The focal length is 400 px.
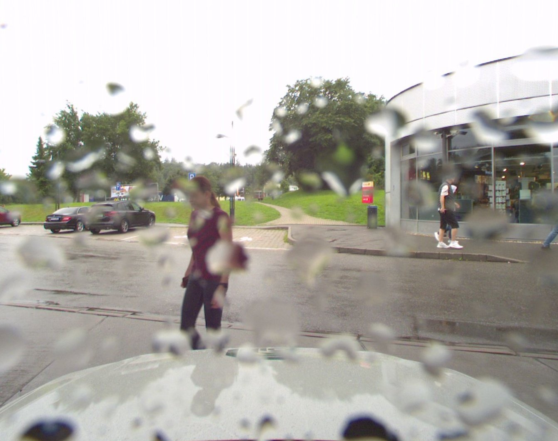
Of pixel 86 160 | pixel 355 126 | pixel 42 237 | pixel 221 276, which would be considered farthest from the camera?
pixel 86 160

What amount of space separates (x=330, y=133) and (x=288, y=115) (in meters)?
7.73

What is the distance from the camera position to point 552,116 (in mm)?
12026

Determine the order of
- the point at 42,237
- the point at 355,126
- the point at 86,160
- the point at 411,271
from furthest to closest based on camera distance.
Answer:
the point at 86,160 → the point at 355,126 → the point at 42,237 → the point at 411,271

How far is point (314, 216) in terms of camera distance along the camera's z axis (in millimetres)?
24952

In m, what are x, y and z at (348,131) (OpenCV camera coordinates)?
(7.17, -9.27, 42.60)

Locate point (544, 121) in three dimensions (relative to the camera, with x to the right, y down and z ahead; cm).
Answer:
(770, -286, 1215)

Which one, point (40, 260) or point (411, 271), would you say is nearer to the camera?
point (411, 271)

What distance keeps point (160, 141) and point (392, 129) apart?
144 ft

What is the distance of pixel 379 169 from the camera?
136ft

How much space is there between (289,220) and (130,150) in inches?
1345

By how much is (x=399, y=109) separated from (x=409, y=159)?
7.39ft

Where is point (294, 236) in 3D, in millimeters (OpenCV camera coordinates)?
(509, 540, 14807)

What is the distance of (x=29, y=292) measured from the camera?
21.6 ft

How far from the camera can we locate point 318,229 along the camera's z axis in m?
17.2

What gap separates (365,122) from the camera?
47.8 meters

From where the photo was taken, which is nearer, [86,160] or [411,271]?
[411,271]

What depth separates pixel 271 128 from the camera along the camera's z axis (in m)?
45.9

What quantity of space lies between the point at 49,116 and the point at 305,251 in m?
55.3

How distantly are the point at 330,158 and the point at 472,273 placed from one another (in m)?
40.4

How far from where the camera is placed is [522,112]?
12.1 metres

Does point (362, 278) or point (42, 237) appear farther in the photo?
point (42, 237)

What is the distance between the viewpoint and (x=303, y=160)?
50.4 metres
